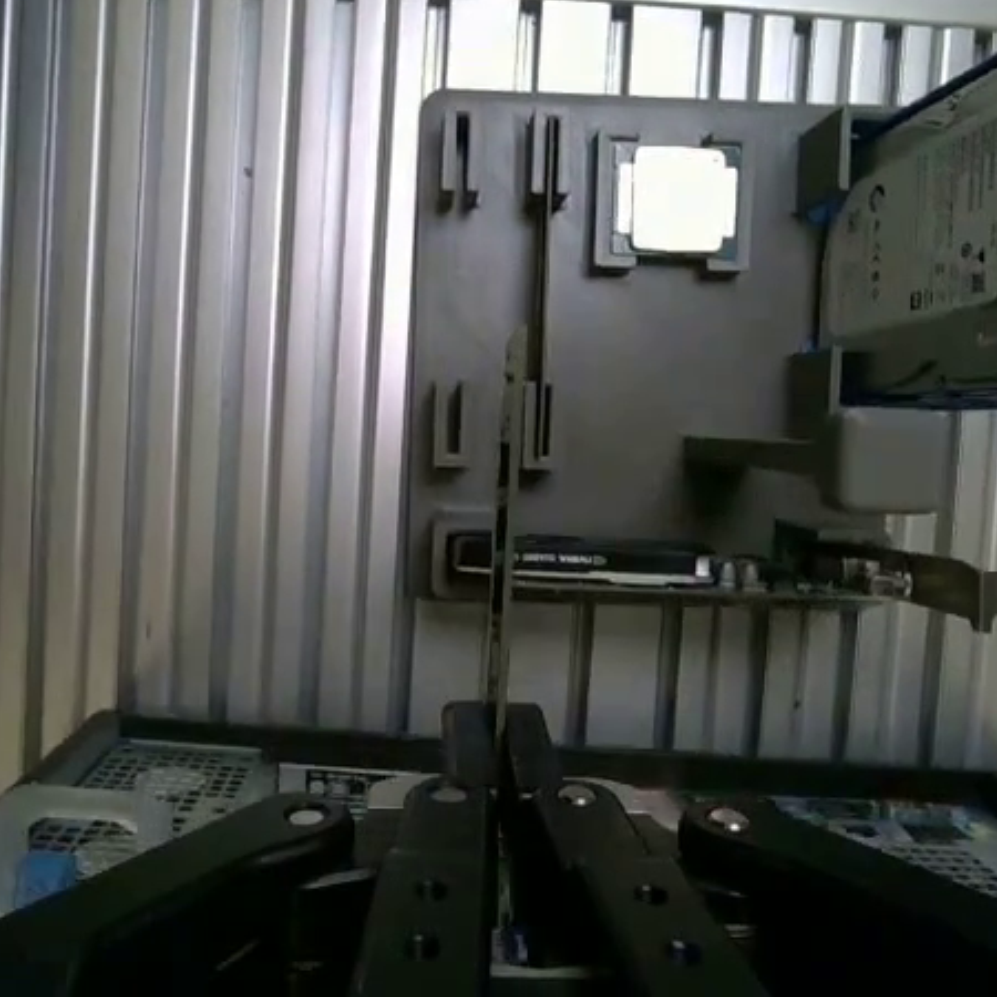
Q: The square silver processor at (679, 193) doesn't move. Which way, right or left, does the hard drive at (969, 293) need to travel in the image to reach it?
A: Left.
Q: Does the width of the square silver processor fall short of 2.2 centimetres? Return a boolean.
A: False
